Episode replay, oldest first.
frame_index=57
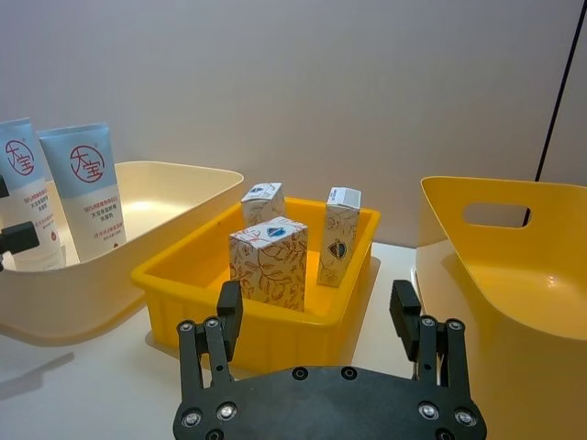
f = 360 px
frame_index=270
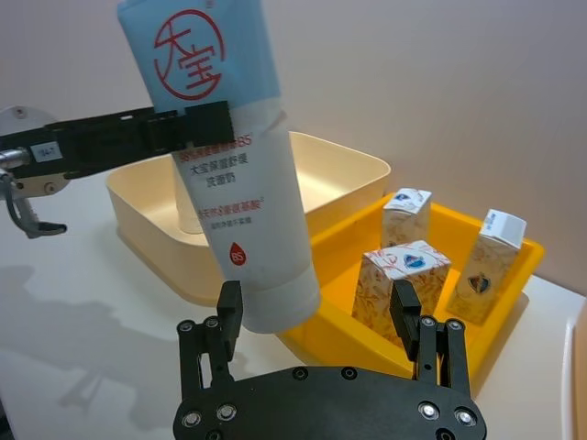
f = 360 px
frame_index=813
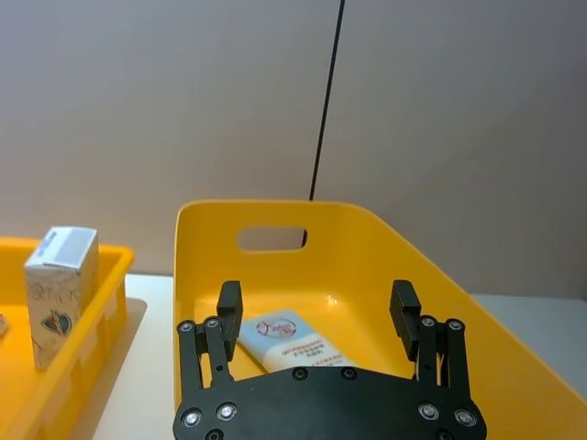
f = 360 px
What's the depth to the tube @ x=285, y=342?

around 0.320 m

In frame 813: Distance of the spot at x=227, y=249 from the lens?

around 0.381 m

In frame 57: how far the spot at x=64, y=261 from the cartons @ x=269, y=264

around 0.312 m

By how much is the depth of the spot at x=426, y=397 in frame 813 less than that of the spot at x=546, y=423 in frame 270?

0.168 m

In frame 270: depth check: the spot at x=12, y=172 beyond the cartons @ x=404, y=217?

nope

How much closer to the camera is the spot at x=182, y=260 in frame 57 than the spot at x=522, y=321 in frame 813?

0.093 m

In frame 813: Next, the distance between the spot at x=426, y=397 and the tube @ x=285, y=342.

around 0.220 m

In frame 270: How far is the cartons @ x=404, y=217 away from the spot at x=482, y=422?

around 0.258 m

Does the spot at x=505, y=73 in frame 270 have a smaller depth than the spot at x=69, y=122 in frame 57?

yep

